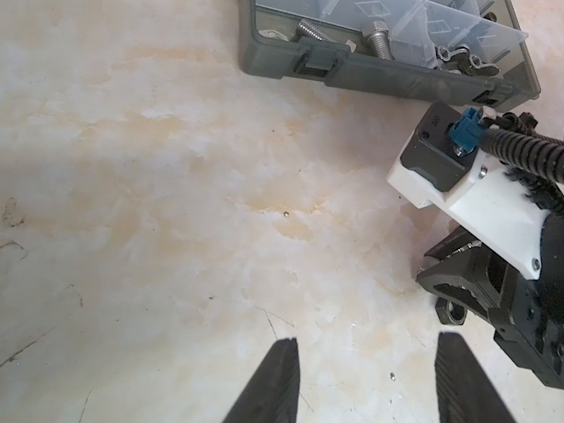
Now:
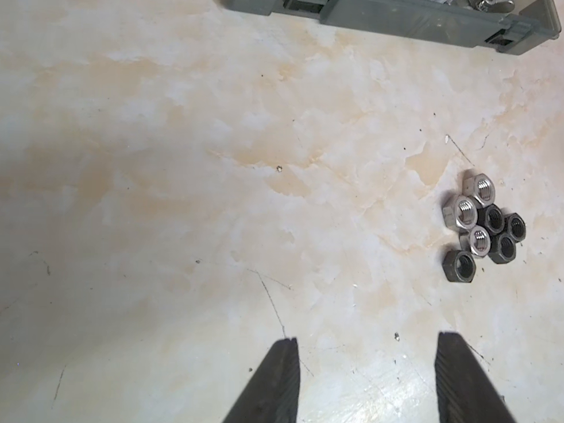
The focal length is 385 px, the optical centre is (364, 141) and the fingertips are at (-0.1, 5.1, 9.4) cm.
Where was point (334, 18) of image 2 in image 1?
[337, 81]
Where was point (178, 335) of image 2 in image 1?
[191, 367]
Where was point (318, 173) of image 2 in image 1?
[321, 218]
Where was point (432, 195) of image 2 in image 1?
[425, 241]
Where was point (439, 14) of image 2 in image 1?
[429, 77]
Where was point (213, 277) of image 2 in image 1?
[225, 313]
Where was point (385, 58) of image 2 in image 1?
[381, 116]
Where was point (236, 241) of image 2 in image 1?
[246, 280]
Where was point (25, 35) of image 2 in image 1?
[75, 96]
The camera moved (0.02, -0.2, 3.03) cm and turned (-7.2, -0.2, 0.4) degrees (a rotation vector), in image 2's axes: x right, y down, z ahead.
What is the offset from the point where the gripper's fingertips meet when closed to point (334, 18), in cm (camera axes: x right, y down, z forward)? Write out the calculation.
In image 1: (337, 81)
Lens distortion: small, but non-square pixels can throw off triangulation
Depth ≈ 27.5 cm
Right of the camera ≈ -2.1 cm
Down from the camera ≈ -8.2 cm
Offset = (right, down, depth) - fingertips = (-2.1, -8.2, 27.5) - (-0.1, 5.1, 9.4) = (-2.0, -13.3, 18.1) cm
If I closed now, would that point be between the fingertips? no
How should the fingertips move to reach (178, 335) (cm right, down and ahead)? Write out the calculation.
In image 1: (191, 367)
Lens distortion: small, but non-square pixels can throw off triangulation
Depth ≈ 19.1 cm
Right of the camera ≈ -9.3 cm
Down from the camera ≈ 9.0 cm
Offset = (right, down, depth) - fingertips = (-9.3, 9.0, 19.1) - (-0.1, 5.1, 9.4) = (-9.2, 3.9, 9.7) cm
If I closed now, would that point be between the fingertips? no
